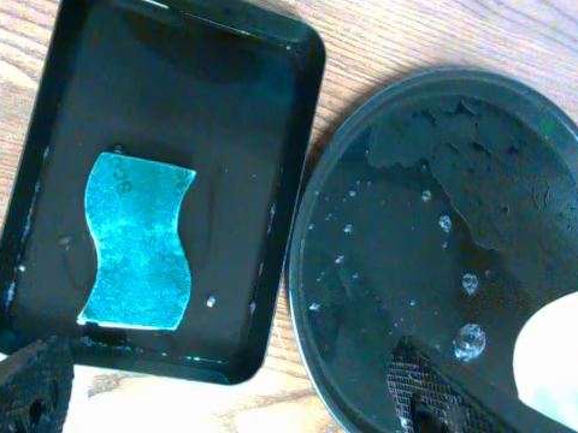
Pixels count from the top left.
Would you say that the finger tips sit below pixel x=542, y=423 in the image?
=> no
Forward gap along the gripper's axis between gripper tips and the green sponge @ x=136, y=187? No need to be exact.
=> approximately 7 inches
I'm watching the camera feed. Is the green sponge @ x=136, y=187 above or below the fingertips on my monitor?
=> above
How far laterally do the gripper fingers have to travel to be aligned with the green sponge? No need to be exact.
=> 3 inches left
